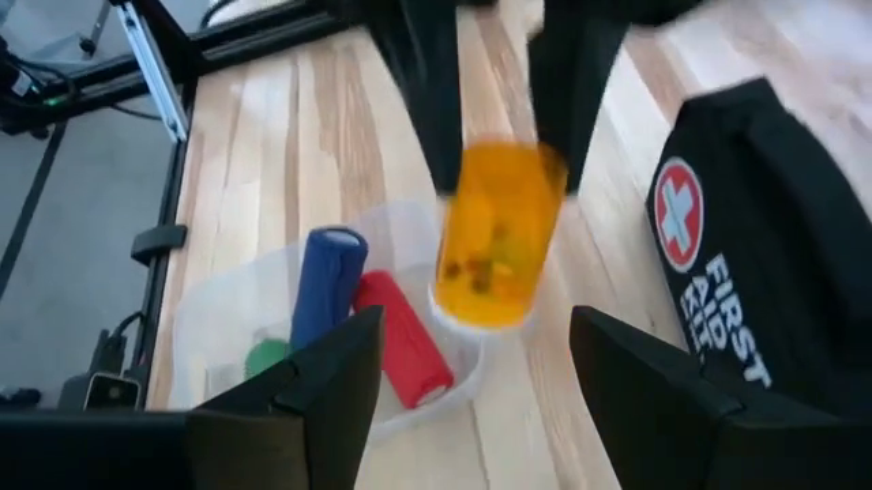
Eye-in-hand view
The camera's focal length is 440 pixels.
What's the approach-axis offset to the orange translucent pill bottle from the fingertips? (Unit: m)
0.033
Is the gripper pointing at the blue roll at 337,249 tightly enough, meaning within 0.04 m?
No.
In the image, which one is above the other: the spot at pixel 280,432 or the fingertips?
The fingertips.
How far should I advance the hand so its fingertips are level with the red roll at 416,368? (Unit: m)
0.150
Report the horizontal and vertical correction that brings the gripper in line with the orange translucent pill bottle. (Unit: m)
right by 0.010, then up by 0.021
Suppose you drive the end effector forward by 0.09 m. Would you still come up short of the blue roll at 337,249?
Yes.
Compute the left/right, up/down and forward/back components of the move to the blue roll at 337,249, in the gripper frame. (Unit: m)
left by 0.077, then down by 0.048, then forward by 0.175
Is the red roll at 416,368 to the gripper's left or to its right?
left
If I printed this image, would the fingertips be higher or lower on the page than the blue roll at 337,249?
Lower.
